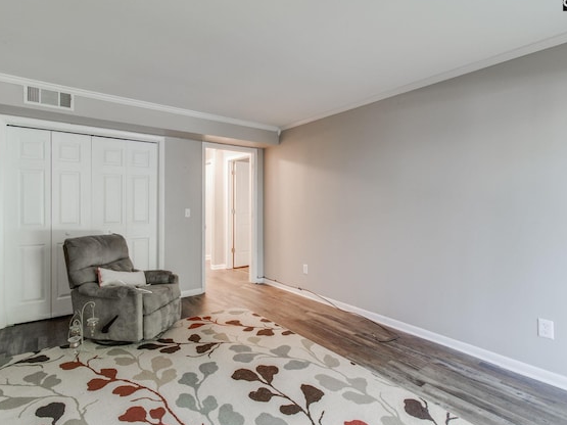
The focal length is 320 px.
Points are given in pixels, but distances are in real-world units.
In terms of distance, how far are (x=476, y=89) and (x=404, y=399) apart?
248cm

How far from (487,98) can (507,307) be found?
5.50 feet

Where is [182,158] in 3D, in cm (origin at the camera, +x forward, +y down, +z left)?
(428, -72, 136)

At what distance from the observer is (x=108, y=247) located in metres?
3.20

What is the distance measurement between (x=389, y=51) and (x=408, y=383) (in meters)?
2.44

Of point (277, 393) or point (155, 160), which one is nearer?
point (277, 393)

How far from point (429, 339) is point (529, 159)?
1748 mm

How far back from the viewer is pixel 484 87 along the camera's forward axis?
276 centimetres

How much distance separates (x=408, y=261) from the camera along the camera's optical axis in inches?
130

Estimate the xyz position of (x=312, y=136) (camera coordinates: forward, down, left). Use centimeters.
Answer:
(435, -101, -37)

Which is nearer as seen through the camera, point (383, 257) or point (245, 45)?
point (245, 45)

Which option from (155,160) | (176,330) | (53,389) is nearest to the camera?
(53,389)

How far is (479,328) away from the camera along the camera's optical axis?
2782mm

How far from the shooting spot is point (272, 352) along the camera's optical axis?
2677 millimetres

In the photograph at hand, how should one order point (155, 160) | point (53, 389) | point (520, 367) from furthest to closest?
point (155, 160) > point (520, 367) > point (53, 389)

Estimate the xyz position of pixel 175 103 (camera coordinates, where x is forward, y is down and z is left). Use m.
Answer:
(3.62, -1.24, 1.24)

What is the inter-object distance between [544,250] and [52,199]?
4513 millimetres

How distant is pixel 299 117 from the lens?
14.2 feet

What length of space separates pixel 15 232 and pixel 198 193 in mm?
2060

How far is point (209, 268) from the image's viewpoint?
636 centimetres

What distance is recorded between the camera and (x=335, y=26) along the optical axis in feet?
7.03

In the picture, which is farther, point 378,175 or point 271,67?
point 378,175

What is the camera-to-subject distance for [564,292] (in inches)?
93.9
